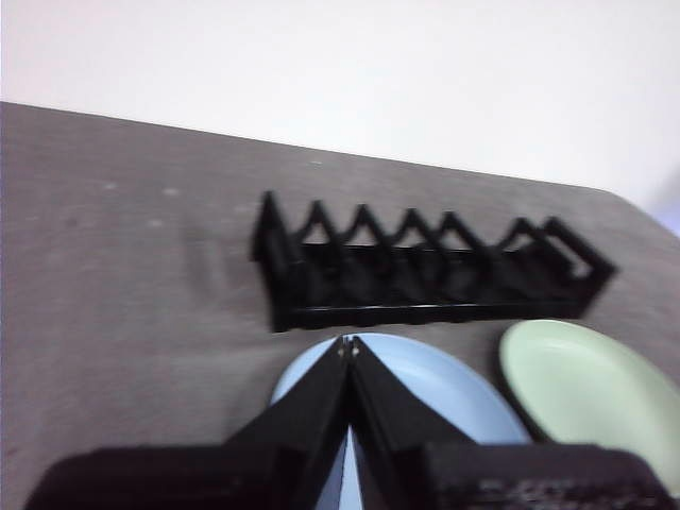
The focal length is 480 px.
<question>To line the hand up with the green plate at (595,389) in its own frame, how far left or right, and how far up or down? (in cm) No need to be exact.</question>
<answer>Go 25 cm right and 23 cm down.</answer>
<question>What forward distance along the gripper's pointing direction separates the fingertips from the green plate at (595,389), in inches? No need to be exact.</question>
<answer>12 in in the pointing direction.</answer>
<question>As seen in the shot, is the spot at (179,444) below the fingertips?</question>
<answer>Yes.</answer>
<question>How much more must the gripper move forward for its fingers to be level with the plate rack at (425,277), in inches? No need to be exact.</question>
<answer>15 in ahead.</answer>
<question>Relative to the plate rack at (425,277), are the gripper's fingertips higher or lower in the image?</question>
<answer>In the image, the gripper's fingertips appear lower than the plate rack at (425,277).</answer>
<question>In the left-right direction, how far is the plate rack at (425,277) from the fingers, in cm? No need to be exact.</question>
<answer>I'd say 8 cm right.</answer>
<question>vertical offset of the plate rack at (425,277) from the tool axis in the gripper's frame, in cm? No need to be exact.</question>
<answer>It's 13 cm down in the gripper's frame.</answer>
